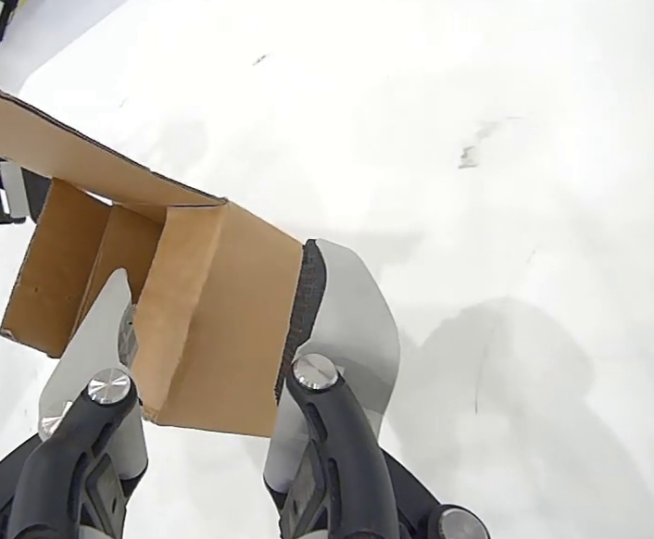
Operator: Estimate the camera's range to point (335, 120).
Robot: approx. 9.2 inches
Operator: Which is nearer to us in this shot, point (3, 277) or point (103, 338)?
Robot: point (103, 338)
Operator: Distance from camera to point (172, 18) minus distance to point (1, 221): what is it?
Robot: approx. 4.6 inches
Operator: How far from the camera would you say point (308, 367) is?
Robot: approx. 3.5 inches
Operator: I'm checking: point (505, 35) further than 3.8 inches from the camera?
Robot: yep
Operator: How far are point (1, 221) and point (3, 277) from each other?
Robot: approx. 11.1 inches
Operator: For the log: distance between point (103, 338) and point (308, 367)?
Robot: approx. 1.8 inches
Operator: Give the 3D distance separating point (335, 120) and point (505, 35).
Robot: approx. 3.2 inches
